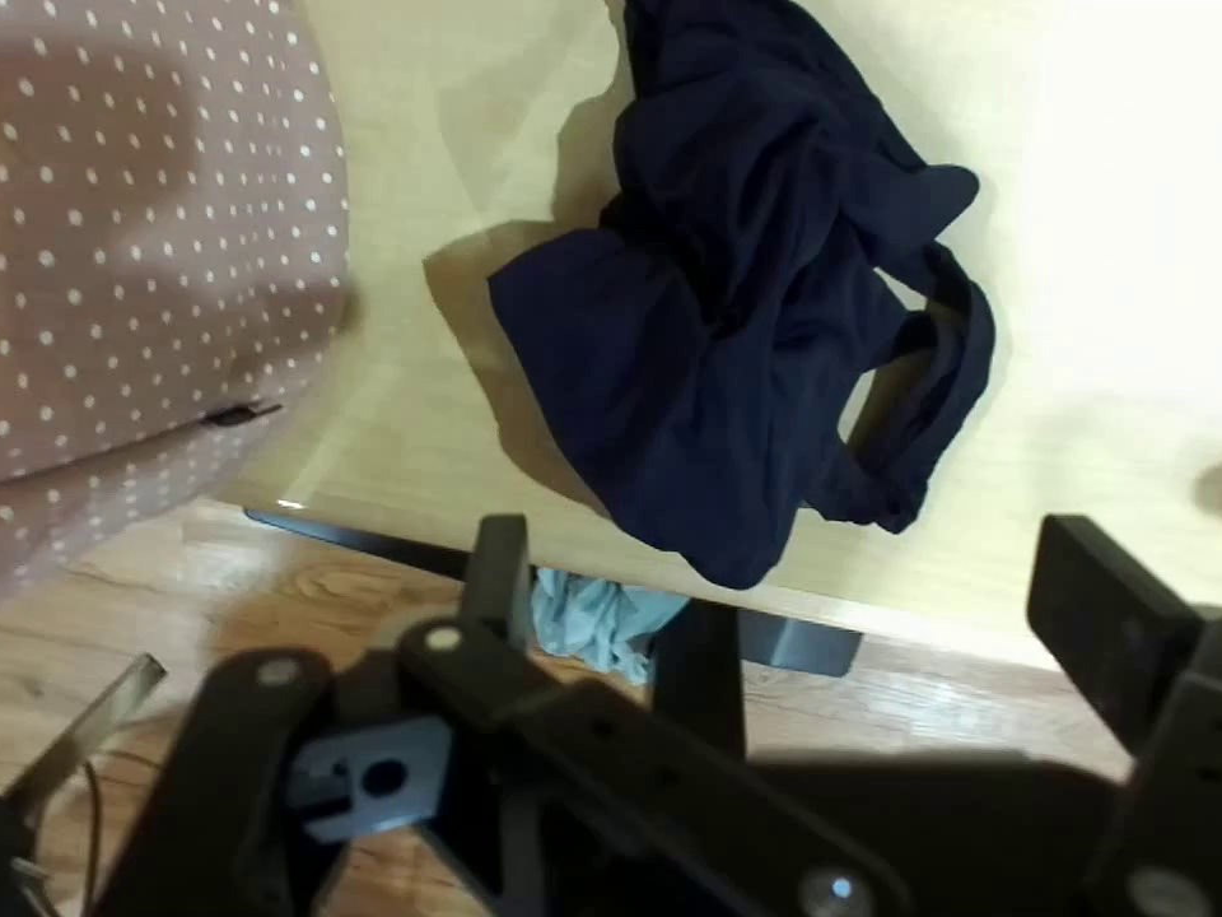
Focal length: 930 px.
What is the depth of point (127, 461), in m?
0.363
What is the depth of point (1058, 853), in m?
0.083
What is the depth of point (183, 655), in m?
1.173
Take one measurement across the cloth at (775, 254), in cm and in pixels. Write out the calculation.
Actual size ~ 23.1 cm
Edges: (636, 537), (861, 82)
Apparent size = sqrt((861 - 636)**2 + (537 - 82)**2) = 508 px
